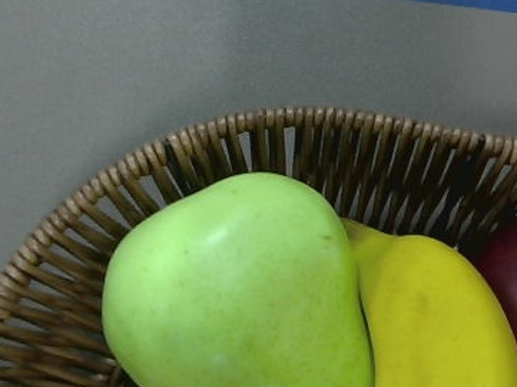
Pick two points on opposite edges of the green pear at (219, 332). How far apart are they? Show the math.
True size ≈ 6.7 cm
Opposite edges: (113, 351), (360, 307)
Size in pixels = √((360 − 113)² + (351 − 307)²) = 251 px
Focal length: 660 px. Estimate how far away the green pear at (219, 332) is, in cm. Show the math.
Depth = focal length × true size / size in pixels = 660 × 6.7 / 251 = 17.6 cm
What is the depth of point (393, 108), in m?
0.258
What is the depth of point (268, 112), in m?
0.210
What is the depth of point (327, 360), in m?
0.172
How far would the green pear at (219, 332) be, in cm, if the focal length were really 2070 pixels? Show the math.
Depth = focal length × true size / size in pixels = 2070 × 6.7 / 251 = 55.3 cm
